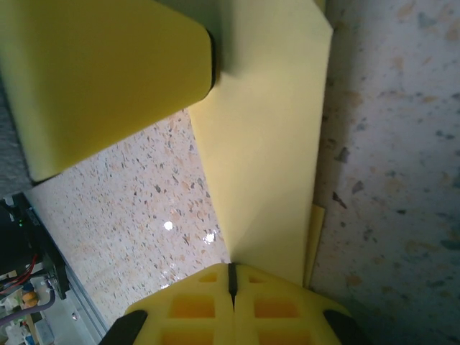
sideways and up-down fingertip shift to the paper at (256,125) - right 0.005 m, up 0.053 m
